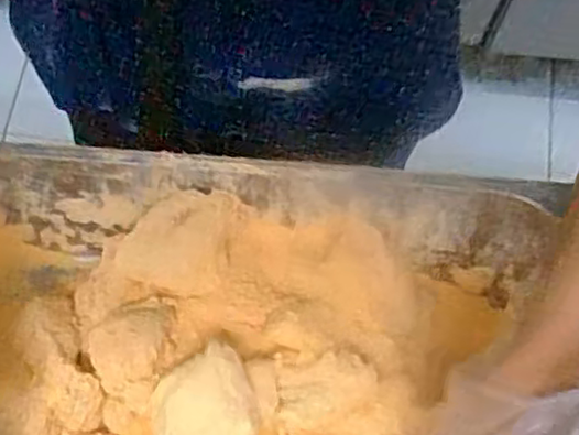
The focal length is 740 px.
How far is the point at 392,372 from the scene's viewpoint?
0.558 meters

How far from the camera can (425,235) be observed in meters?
0.597

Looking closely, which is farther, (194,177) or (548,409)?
(194,177)

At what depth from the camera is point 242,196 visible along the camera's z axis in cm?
56.3

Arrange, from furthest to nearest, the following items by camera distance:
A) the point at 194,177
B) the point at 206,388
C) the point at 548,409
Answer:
the point at 194,177 → the point at 206,388 → the point at 548,409

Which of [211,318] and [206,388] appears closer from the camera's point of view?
[206,388]

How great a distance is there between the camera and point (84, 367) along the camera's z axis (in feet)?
1.891

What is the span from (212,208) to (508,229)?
0.214 meters

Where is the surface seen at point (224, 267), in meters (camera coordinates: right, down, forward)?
(-0.051, 0.038, 0.568)

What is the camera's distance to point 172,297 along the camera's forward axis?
1.861 ft

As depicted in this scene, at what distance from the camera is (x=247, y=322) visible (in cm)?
56.2

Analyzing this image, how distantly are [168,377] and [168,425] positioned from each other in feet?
0.119

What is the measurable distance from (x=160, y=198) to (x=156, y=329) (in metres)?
0.103

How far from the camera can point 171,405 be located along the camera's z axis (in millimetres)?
506

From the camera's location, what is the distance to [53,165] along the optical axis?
21.47 inches

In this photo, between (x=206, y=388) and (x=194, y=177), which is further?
(x=194, y=177)

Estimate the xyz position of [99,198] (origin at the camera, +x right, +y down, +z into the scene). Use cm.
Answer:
(-15.1, -1.6, 58.3)

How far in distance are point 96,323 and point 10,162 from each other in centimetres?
13.9

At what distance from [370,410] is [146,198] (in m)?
0.231

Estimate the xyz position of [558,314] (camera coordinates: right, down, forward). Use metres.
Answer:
(0.150, 0.057, 0.449)

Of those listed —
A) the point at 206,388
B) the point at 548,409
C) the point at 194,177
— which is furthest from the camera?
the point at 194,177

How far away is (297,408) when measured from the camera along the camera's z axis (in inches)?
20.00

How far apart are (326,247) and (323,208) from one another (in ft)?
0.118
